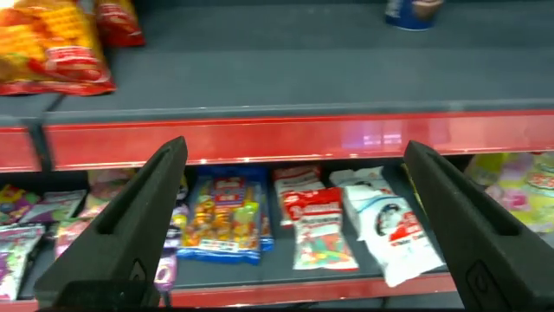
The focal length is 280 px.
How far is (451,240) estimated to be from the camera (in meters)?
0.096

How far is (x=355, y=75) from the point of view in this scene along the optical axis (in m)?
0.294

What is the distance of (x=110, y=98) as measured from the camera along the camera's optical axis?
26.8 centimetres

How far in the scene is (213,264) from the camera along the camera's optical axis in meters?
0.557

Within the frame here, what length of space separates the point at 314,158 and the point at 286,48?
0.519 feet

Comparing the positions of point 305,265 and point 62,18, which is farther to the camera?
point 305,265

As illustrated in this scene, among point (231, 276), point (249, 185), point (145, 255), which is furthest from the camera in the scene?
point (249, 185)

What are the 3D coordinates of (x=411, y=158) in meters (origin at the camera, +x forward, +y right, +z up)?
(0.125, 0.059, 0.002)

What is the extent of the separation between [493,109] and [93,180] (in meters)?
0.768

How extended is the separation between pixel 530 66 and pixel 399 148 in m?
0.197

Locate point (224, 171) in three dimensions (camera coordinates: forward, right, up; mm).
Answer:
(672, -122, -19)

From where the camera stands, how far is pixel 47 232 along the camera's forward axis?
2.023 feet

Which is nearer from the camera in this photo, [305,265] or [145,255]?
[145,255]

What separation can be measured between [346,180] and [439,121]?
1.424ft

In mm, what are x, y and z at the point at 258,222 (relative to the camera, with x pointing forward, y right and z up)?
(592, -37, -123)

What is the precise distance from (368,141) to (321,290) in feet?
1.270

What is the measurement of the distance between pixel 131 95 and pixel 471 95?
0.321 m

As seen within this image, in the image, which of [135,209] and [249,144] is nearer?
[135,209]

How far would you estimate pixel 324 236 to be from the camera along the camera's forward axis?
0.577 meters

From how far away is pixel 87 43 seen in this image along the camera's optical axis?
0.265m

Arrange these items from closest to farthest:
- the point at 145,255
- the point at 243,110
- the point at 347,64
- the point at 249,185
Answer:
the point at 145,255 → the point at 243,110 → the point at 347,64 → the point at 249,185

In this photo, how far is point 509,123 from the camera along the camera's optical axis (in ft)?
0.848

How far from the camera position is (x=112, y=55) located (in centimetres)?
33.4
